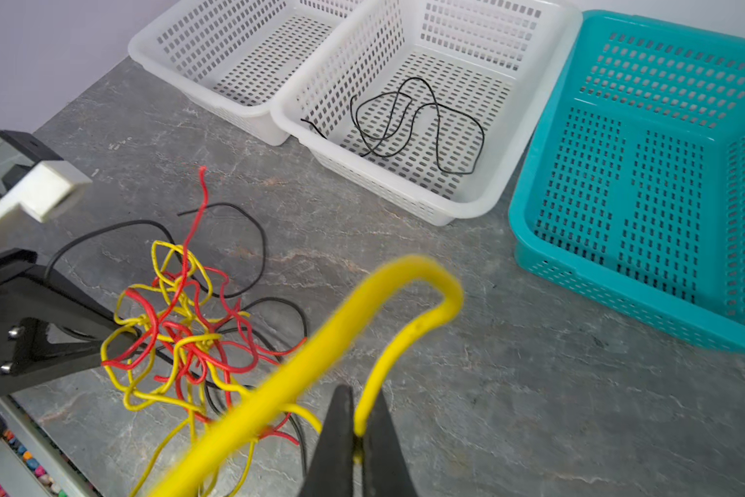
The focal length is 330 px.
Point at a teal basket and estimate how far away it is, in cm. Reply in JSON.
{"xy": [664, 208], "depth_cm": 39.6}
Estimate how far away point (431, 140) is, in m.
0.46
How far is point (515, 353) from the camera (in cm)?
33.6
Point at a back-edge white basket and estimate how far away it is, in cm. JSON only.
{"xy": [475, 33], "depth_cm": 49.7}
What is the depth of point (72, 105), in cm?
56.6
